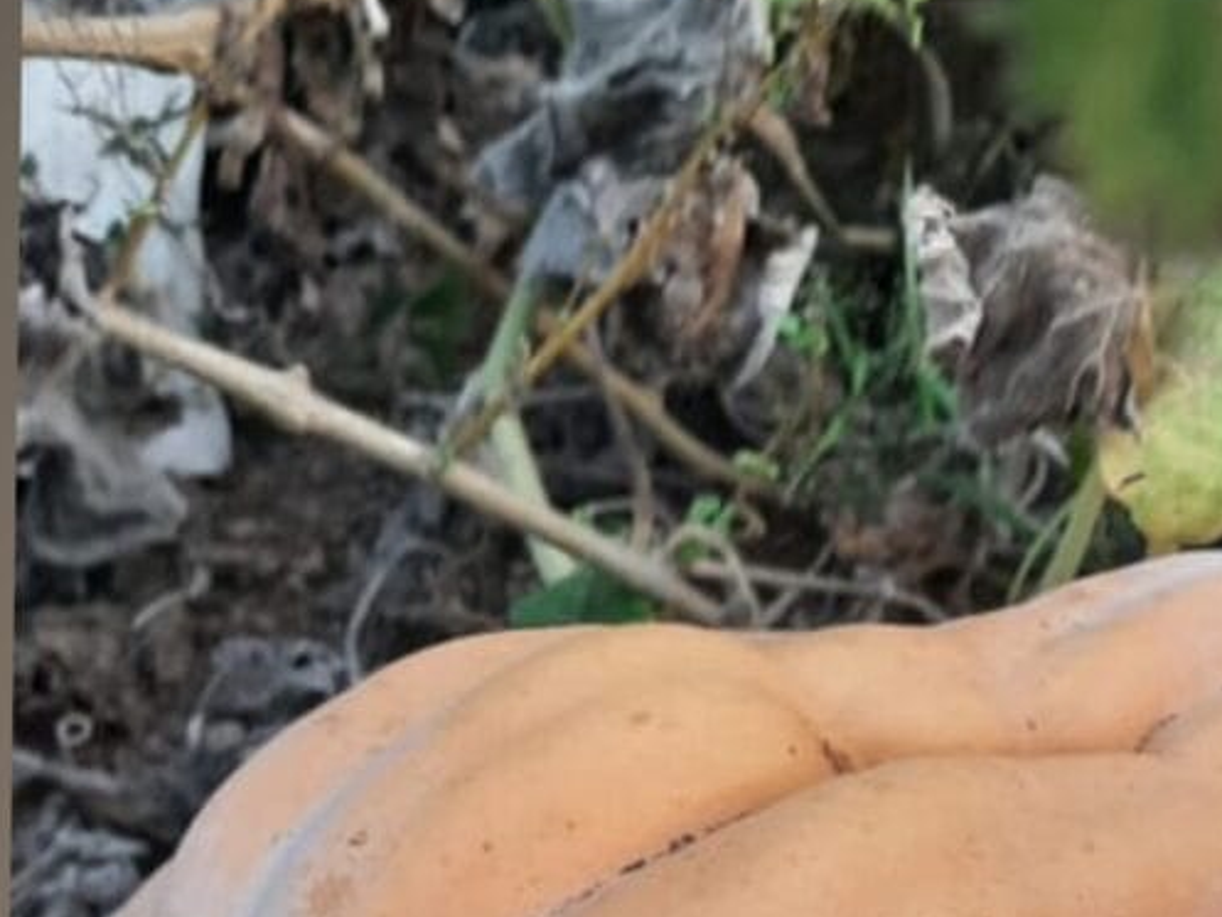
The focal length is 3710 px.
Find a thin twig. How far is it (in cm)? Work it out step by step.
Location: (394, 453)
Opposite edges: (84, 306), (719, 610)
Apparent size = √((719 - 84)² + (610 - 306)²) = 704 px
True size ≈ 16.4 cm
Depth = focal length · true size / apparent size = 3710 · 16.4 / 704 = 86.4 cm
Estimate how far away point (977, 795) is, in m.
0.826
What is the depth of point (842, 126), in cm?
85.8
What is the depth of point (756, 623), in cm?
86.0
